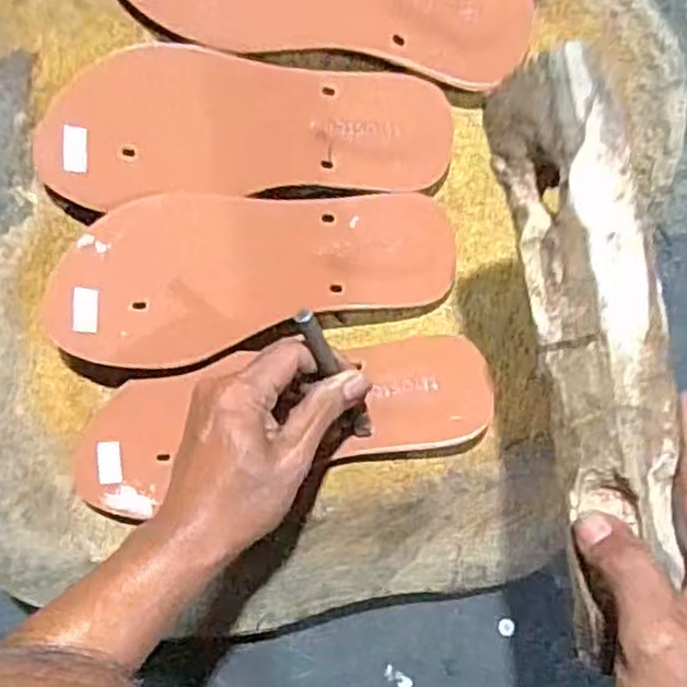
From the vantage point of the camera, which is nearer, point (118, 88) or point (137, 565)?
point (137, 565)

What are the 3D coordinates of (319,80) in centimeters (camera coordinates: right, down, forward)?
(-1.6, -15.8, 50.5)

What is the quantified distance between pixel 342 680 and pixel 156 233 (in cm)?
32.6

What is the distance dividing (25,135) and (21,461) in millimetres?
198

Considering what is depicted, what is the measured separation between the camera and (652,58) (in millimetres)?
522

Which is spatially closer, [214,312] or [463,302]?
[214,312]

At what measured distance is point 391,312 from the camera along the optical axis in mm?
501

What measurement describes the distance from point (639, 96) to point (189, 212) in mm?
293

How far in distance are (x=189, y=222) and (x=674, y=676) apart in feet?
1.158

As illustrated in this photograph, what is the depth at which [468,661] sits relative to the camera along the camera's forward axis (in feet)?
1.705

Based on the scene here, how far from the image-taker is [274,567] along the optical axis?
18.17 inches

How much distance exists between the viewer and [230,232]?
1.569 feet

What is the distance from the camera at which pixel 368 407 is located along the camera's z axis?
18.15 inches

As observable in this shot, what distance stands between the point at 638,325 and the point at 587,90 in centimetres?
9.8

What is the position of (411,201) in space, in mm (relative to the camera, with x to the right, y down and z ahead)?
(41, -85, 503)

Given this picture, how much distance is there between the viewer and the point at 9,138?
477 millimetres

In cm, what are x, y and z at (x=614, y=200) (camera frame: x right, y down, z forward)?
(11.4, -5.7, 34.3)

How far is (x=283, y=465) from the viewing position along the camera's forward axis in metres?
0.390

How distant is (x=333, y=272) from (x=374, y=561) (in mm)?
186

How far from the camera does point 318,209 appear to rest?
1.617ft

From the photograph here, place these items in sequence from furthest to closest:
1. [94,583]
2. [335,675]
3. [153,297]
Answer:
[335,675], [153,297], [94,583]

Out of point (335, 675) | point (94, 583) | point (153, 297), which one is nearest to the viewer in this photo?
point (94, 583)
